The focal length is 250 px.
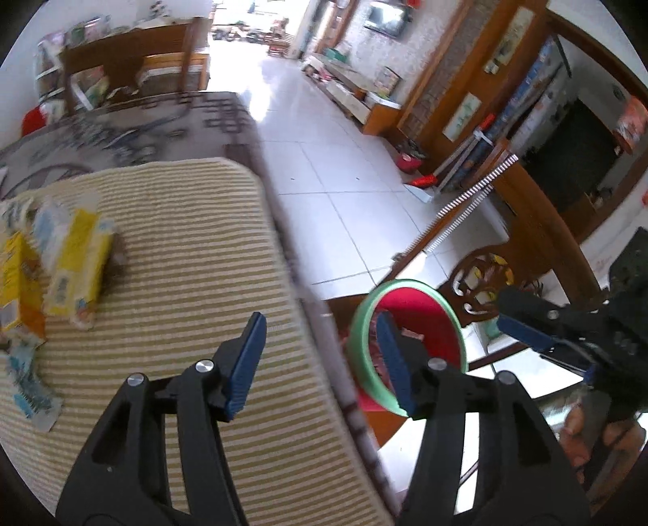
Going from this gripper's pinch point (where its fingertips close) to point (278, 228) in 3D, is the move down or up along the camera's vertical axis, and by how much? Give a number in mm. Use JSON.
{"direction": "up", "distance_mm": 67}

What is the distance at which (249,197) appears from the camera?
322 millimetres

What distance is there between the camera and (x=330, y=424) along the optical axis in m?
0.195

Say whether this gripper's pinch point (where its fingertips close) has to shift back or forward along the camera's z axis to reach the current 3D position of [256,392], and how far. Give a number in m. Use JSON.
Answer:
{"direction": "forward", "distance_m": 0.066}

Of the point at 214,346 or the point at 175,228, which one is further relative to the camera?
the point at 175,228

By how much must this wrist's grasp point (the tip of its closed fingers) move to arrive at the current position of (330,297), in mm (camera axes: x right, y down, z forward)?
(36, 168, 1015)

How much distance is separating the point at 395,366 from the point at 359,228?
1402 mm

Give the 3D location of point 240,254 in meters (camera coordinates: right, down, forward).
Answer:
(-0.093, 0.000, 0.272)

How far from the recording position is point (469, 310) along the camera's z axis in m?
0.508

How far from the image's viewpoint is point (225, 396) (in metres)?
0.066

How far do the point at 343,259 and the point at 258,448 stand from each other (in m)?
1.149

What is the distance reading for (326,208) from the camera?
57.61 inches

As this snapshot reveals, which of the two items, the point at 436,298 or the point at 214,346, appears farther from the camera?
the point at 436,298

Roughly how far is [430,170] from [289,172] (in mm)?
1323

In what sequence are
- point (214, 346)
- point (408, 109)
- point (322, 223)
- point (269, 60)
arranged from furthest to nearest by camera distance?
point (269, 60)
point (408, 109)
point (322, 223)
point (214, 346)

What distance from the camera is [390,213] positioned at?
1652 mm

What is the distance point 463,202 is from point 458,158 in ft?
5.319

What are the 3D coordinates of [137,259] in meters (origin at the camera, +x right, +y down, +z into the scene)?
(-0.207, 0.006, 0.223)

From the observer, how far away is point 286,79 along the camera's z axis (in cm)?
272.3

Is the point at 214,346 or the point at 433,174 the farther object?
the point at 433,174

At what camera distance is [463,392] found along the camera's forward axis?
60mm

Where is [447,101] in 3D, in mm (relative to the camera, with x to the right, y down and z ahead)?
(1081, -1323, 1666)

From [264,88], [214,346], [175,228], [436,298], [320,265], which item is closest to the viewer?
[214,346]

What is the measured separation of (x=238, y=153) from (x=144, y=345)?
0.319 m

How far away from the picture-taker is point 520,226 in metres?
0.389

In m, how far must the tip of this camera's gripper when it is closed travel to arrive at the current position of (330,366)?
0.132

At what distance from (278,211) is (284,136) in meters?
1.716
